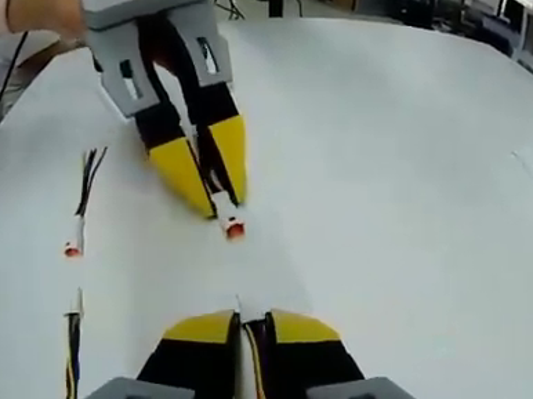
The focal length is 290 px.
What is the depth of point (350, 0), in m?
3.570
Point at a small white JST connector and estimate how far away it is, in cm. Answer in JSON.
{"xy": [229, 221], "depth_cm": 16.0}
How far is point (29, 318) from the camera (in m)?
0.115
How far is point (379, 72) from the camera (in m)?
0.320
